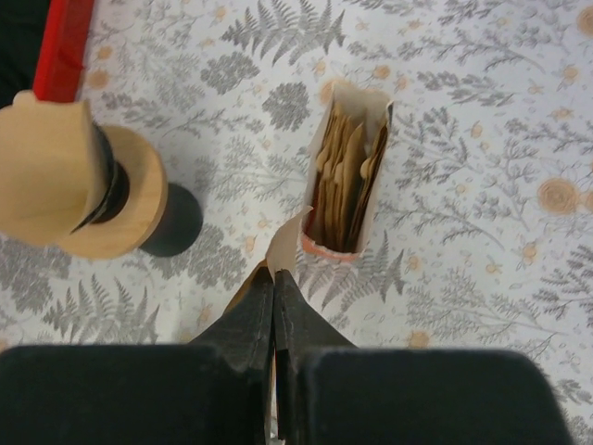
[request] Tell me the distance from the viewpoint to the spot at pixel <258, 63>.
a. 25 centimeters
b. 35 centimeters
c. 70 centimeters
d. 50 centimeters
[reply] d
[request] How far apart, point to point, are the spot at pixel <524, 275> and the spot at pixel <166, 260>?
a. 39 centimeters
b. 68 centimeters
c. 13 centimeters
d. 23 centimeters
[reply] a
[request] What depth would a depth sensor at the camera report for the spot at pixel <539, 164>?
a. 78 centimeters
b. 140 centimeters
c. 44 centimeters
[reply] c
[request] Camera-to-spot at pixel <586, 266> range?
a. 63 centimeters
b. 42 centimeters
c. 18 centimeters
d. 27 centimeters
[reply] b
[request] What's the z-distance of the spot at pixel <160, 85> from the camera?
a. 94 centimeters
b. 51 centimeters
[reply] b
